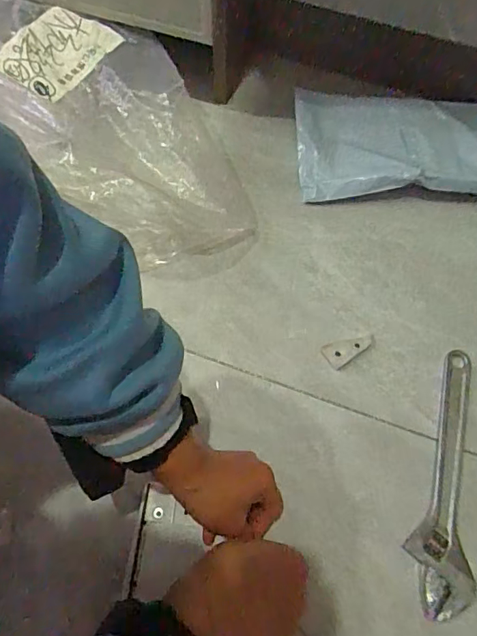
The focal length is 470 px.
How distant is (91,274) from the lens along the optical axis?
0.791 feet

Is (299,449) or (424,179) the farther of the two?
(424,179)

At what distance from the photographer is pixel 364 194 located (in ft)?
1.941

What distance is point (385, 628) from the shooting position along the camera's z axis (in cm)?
41.6

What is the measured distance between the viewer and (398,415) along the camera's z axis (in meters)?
0.488

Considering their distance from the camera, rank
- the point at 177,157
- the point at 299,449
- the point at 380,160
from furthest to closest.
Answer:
the point at 380,160, the point at 177,157, the point at 299,449

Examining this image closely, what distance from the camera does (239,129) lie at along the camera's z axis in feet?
2.132

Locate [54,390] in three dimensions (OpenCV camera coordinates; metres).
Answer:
(-0.097, 0.038, 0.253)

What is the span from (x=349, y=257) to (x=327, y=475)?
0.822 ft

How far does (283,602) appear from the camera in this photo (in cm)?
32.1

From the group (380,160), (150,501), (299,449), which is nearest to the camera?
(150,501)

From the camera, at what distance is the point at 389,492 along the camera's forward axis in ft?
1.493

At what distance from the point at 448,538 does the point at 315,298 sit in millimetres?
265

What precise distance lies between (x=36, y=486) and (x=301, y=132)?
516 mm

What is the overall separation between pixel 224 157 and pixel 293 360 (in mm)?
288

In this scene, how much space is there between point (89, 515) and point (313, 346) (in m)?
0.277

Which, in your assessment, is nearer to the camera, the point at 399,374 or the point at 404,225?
the point at 399,374

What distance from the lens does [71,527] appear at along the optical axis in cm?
44.5

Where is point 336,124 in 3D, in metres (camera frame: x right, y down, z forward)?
(0.132, -0.259, 0.626)

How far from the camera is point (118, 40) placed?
0.582 meters

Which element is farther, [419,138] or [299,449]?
[419,138]

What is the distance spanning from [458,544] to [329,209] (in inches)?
15.07

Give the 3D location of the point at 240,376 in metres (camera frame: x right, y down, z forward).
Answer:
(0.002, 0.061, 0.504)
